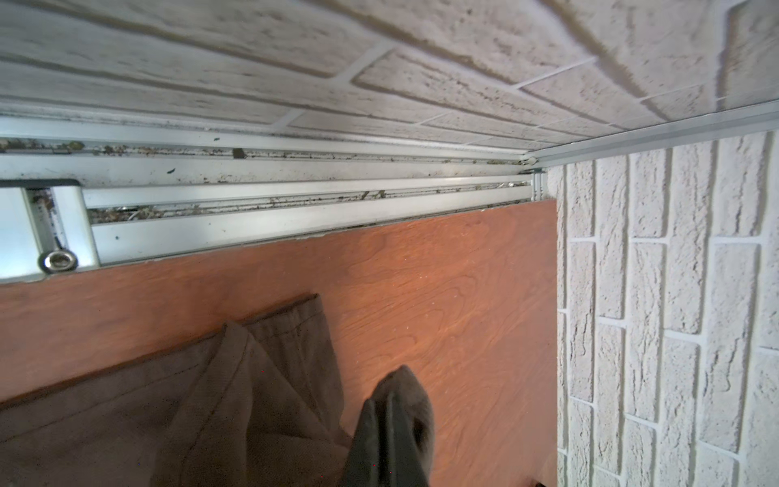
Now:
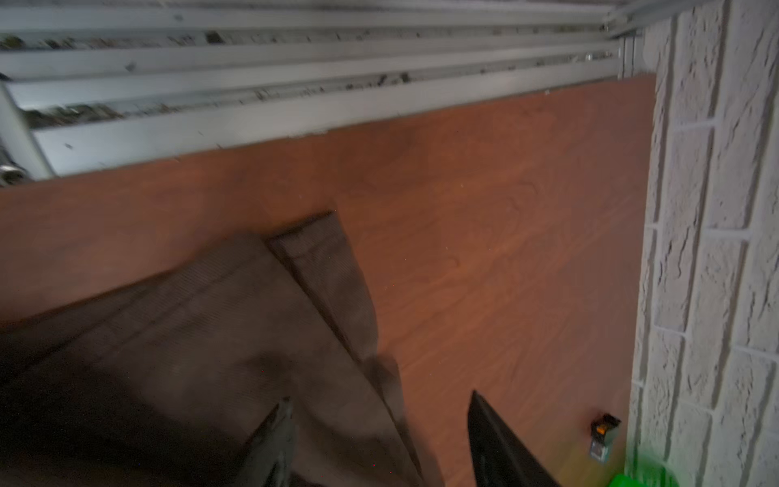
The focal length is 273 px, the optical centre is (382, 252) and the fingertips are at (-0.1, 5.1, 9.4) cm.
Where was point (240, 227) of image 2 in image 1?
[245, 307]
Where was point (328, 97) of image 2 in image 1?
[324, 206]
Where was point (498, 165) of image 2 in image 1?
[448, 262]
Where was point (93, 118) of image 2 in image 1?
[141, 217]
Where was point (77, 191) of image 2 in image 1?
[122, 279]
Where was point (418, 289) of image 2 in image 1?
[382, 363]
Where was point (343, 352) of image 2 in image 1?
[315, 420]
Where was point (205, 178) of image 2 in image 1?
[226, 269]
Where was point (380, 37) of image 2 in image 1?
[364, 160]
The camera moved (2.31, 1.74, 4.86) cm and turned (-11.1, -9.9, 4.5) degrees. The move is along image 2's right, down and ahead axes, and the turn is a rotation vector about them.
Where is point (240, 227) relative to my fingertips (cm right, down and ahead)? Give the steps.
Match in image 1: (245, 307)
Lens distortion: small
With the camera's turn undone = (245, 307) rotated by (11.1, 9.9, -4.5) degrees = (304, 259)
Shift in x = 304 - 240 = 64 px
Pixels from centre = 304 - 382 = -78 px
Depth = (focal length × move right - pixels from centre × move ahead) / shift = (273 × 2.31 - (-78) × 4.86) / 64 = (630.63 - (-379.08)) / 64 = 1009.71 / 64 = 15.8 cm
Right of the camera = (x - centre x) × depth / focal length = (240 - 382) × 15.8 / 273 = -8.2 cm
Down from the camera = (y - centre y) × depth / focal length = (227 - 252) × 15.8 / 273 = -1.4 cm
From the fingertips = (right, down, depth) - fingertips = (-8.2, -1.4, 15.8) - (-0.1, 5.1, 9.4) = (-8.1, -6.5, 6.4) cm
Between the fingers? no
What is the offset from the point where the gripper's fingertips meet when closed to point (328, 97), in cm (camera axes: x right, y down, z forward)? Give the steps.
Match in image 1: (324, 206)
Lens distortion: small, but non-square pixels can throw off triangulation
Depth ≈ 18.7 cm
Right of the camera ≈ -3.8 cm
Down from the camera ≈ -10.0 cm
From the fingertips = (right, down, depth) - fingertips = (-3.8, -10.0, 18.7) - (-0.1, 5.1, 9.4) = (-3.7, -15.1, 9.3) cm
Between the fingers? no
